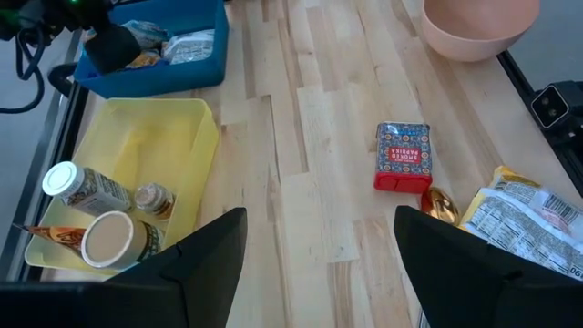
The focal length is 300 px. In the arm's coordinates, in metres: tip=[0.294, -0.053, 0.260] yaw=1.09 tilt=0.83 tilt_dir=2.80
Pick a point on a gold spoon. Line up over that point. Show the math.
Gold spoon: pixel (442, 204)
Spot straight below the gripper: (339, 284)
Error right in the image: about 0.133 m
Error up in the image: about 0.089 m
Image right, in the arm's axes = (cos(yaw), sin(yaw)) = (cos(1.09), sin(1.09)) = (0.462, 0.887)
Image up, in the arm's axes = (-sin(yaw), cos(yaw)) = (-0.887, 0.462)
Move = error right * image right + error up * image up = 0.133 * (0.462, 0.887) + 0.089 * (-0.887, 0.462) = (-0.017, 0.159) m
Target = tip + move = (0.294, -0.053) + (-0.017, 0.159) = (0.277, 0.106) m
Length of the move = sqrt((-0.017)^2 + 0.159^2) = 0.160 m
Already lined up (within 0.02 m)? 0.160 >= 0.02, so no
